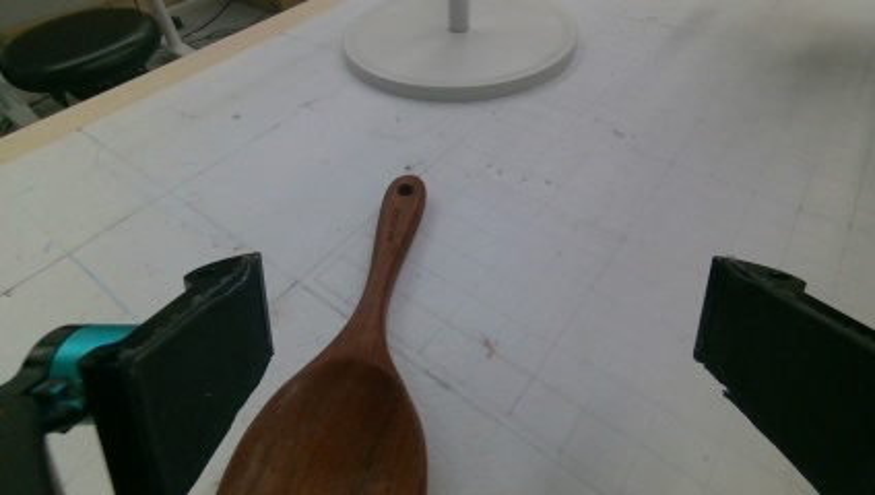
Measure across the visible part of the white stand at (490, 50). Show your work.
Actual size ≈ 19.4 cm
Edge pixels: (345, 50), (572, 50)
Apparent size = 572 − 345 = 227 px
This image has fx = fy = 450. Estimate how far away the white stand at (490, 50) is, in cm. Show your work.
Depth = focal length × actual size ÷ apparent size = 450 × 19.4 ÷ 227 = 38.5 cm
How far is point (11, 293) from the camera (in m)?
0.24
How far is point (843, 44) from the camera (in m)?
0.38
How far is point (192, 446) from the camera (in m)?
0.07
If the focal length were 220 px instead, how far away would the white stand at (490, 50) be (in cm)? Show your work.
Depth = focal length × actual size ÷ apparent size = 220 × 19.4 ÷ 227 = 18.8 cm
